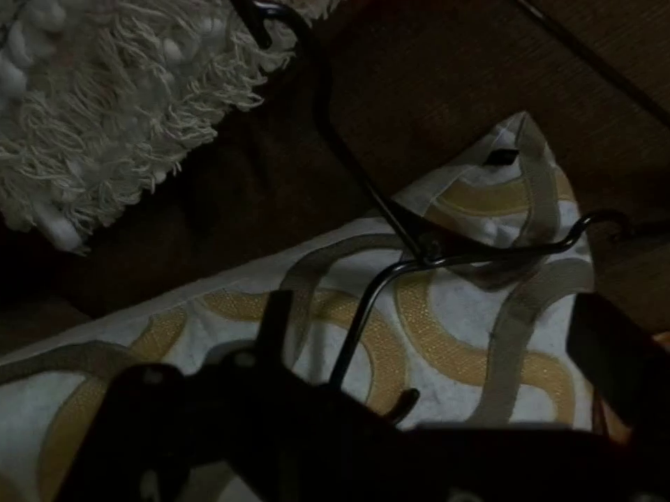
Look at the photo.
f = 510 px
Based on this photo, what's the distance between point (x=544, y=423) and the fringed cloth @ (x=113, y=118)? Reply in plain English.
Approximately 29.7 cm.
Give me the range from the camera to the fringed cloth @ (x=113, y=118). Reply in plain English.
26.0 cm from the camera.
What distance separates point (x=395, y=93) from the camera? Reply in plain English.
Roughly 36.0 cm from the viewpoint.
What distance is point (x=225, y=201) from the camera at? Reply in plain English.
Roughly 41.9 cm.
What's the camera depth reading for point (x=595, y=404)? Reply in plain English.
Maybe 35.5 cm.
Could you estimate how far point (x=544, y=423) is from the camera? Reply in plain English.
It's about 30.7 cm away.
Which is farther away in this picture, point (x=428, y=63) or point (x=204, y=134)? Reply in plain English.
The farther one is point (x=428, y=63).
